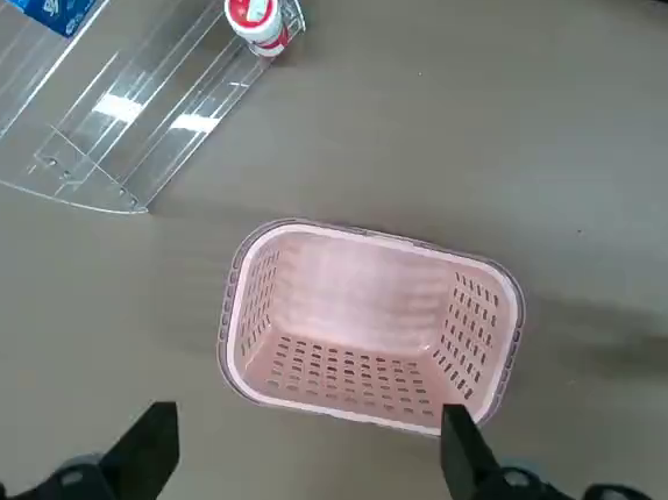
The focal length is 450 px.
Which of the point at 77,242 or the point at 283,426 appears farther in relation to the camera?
the point at 283,426

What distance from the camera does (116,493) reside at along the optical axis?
0.337ft

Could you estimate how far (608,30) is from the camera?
0.578 m

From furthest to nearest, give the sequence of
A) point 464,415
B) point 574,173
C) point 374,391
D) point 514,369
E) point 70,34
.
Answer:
1. point 514,369
2. point 574,173
3. point 374,391
4. point 70,34
5. point 464,415

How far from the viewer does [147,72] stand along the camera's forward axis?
57.7cm

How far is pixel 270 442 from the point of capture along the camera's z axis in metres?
0.658

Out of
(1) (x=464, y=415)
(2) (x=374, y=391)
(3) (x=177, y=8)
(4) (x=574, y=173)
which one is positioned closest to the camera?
(1) (x=464, y=415)

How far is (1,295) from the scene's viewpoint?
62.0cm

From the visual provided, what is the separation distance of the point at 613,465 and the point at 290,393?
539 millimetres

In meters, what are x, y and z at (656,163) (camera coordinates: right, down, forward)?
(0.434, -0.116, 0.603)

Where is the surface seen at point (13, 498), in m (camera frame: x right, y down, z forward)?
(-0.072, 0.056, 0.099)

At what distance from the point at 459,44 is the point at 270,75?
0.243 m

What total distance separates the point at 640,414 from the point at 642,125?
419mm

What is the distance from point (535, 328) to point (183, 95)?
1.882 ft

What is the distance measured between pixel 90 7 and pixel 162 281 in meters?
0.347

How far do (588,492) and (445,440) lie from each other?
0.149 ft

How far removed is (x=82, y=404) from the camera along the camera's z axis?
0.645m

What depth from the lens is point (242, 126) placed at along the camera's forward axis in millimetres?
591

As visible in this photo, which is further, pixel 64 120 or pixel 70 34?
pixel 64 120

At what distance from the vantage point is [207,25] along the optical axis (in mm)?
568

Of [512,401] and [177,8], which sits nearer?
[177,8]

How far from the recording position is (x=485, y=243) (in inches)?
24.31

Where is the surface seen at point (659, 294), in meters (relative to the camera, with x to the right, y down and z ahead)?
(0.461, 0.064, 0.630)
